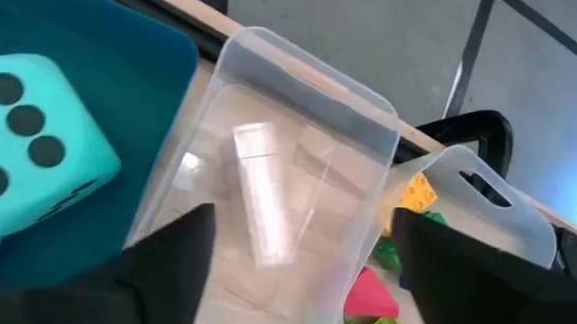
Input: camera to pixel (427, 52) distance pls
(in meters) Format: JSON
Output: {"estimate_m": 1.5}
Input: How much distance separates the camera from pixel (341, 50), in meters? Format: JSON
Output: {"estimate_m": 1.3}
Input: Tell me how far into the scene pixel (567, 12) sits, measured from the camera. (in meters) Format: JSON
Output: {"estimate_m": 1.9}
Input: which of pixel (451, 291) and pixel (102, 95) does the camera see from farther away
Format: JSON
Output: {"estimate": "pixel (102, 95)"}
Input: From the camera's point of view, is pixel (524, 108) or pixel (107, 222) farther away? Format: JSON
Output: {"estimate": "pixel (524, 108)"}
Input: How far is pixel (427, 52) to pixel (451, 291), in meters? Format: JSON
Output: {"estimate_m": 1.6}
